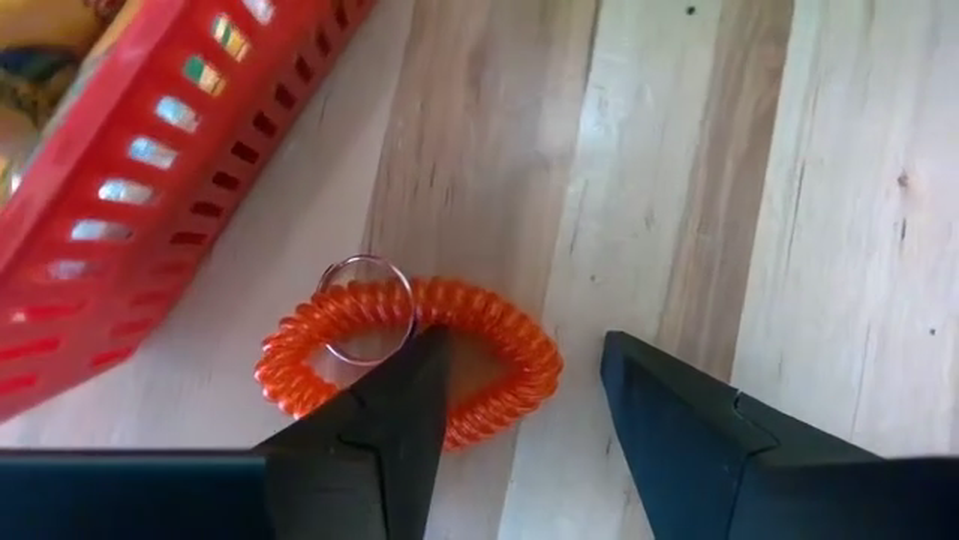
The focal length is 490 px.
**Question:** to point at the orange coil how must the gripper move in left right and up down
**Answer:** 32 mm to the left; 19 mm up

